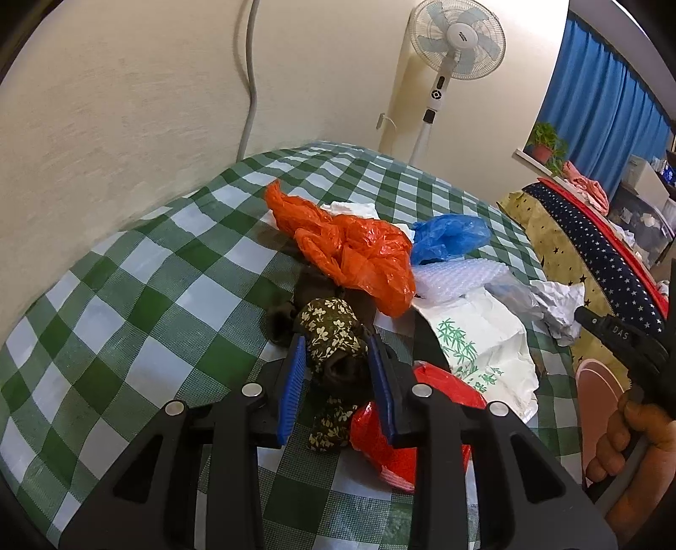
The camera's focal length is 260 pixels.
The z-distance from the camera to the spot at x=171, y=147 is 19 cm.
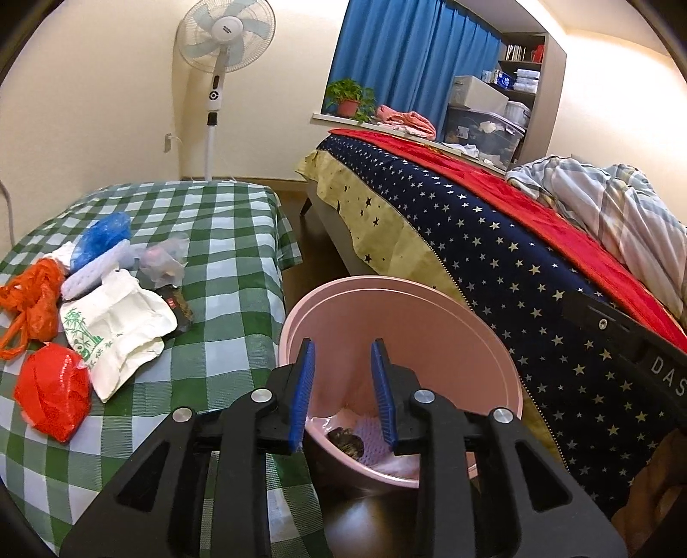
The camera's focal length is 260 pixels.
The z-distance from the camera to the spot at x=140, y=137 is 63 cm.
